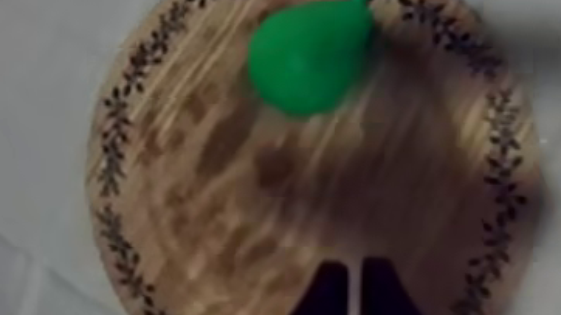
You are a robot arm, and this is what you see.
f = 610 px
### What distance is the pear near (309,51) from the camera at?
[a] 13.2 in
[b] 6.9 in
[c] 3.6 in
a

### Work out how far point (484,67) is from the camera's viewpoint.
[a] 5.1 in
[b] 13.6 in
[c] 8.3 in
b

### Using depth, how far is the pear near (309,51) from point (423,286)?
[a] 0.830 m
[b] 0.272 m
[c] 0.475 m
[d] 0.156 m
d

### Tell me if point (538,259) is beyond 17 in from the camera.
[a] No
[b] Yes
a

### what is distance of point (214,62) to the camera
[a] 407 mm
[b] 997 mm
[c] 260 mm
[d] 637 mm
a

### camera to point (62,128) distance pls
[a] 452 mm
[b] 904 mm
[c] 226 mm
a

